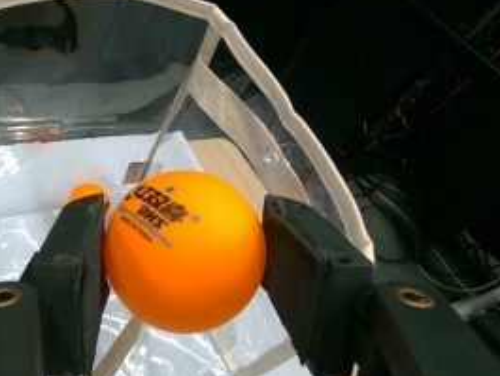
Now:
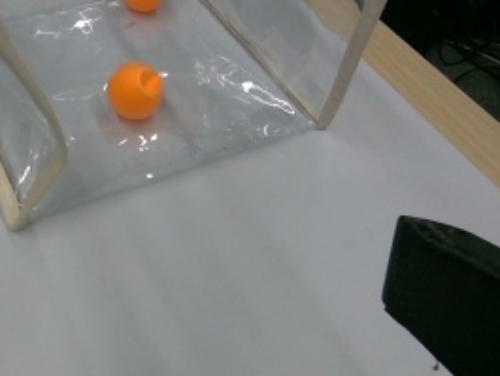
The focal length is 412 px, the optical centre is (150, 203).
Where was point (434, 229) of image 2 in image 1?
on the gripper
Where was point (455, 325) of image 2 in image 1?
on the gripper
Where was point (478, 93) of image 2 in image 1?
[372, 227]
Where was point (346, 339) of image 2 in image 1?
out of view
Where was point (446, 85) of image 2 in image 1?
hidden
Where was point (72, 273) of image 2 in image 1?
out of view
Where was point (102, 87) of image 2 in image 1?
hidden
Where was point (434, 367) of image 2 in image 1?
out of view
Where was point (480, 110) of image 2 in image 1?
hidden
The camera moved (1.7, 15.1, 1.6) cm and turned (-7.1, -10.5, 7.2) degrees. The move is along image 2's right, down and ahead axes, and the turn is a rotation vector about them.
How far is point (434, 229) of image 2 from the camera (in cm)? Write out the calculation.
Same point in image 1: it moves with the camera, so can't triangulate
Depth by eye: about 7.9 cm
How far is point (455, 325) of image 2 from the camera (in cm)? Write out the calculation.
Same point in image 1: it moves with the camera, so can't triangulate
Depth by eye: about 7.4 cm
